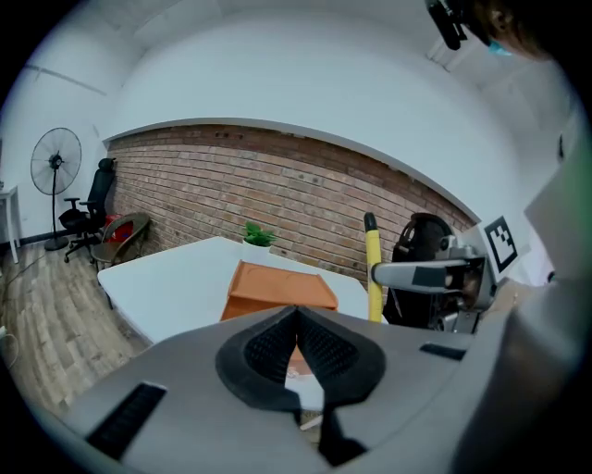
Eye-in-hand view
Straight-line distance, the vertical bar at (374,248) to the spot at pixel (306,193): 27.5 inches.
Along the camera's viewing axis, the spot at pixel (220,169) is 31.8 inches out.
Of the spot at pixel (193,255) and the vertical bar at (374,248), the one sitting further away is the spot at pixel (193,255).
